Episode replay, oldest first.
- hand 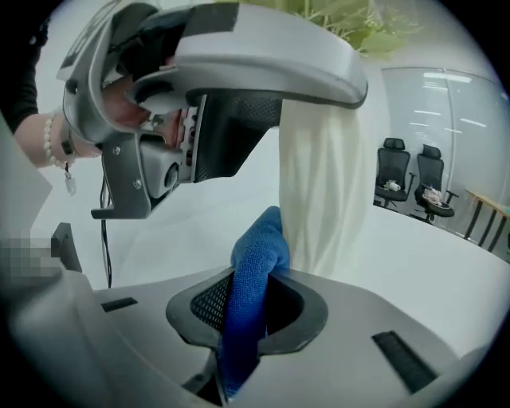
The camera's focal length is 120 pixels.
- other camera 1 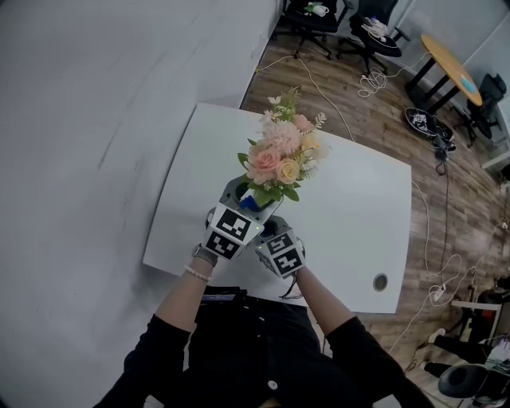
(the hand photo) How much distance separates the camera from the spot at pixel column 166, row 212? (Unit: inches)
Somewhere near 12.7 in.
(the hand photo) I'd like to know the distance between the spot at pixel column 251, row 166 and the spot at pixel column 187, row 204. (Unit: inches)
Close to 10.2 in.
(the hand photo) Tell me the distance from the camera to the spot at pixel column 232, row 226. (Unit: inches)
17.9 in.
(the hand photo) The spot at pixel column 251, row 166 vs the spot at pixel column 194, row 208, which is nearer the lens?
The spot at pixel column 194, row 208 is closer.
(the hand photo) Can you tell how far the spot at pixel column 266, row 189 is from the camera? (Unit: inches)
It's about 19.5 in away.
